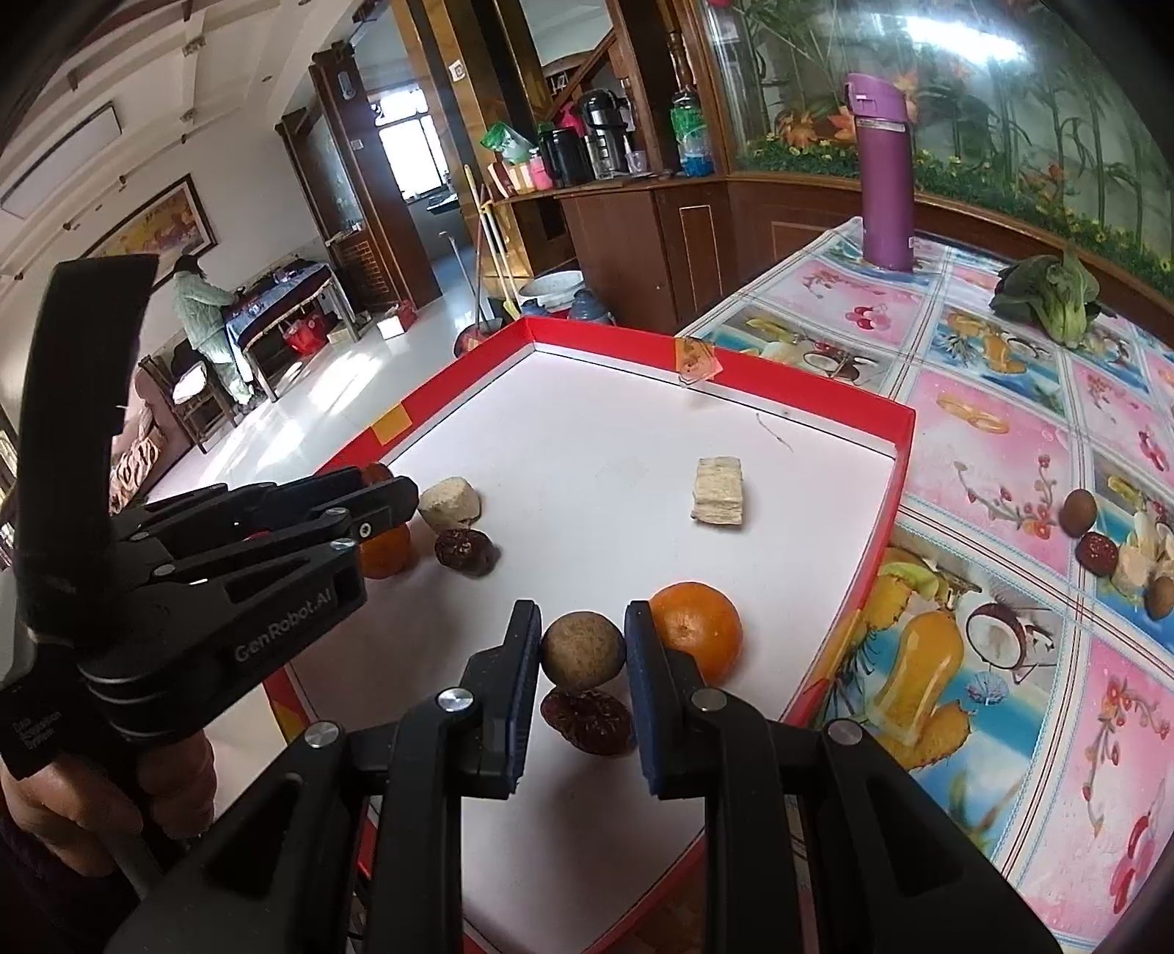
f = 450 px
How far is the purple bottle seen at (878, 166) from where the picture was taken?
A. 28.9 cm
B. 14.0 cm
A.
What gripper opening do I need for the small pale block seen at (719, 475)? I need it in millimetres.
18 mm
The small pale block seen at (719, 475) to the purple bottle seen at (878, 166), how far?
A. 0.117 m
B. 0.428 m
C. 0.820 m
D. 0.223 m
B.
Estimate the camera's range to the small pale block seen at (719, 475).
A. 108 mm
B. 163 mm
B.
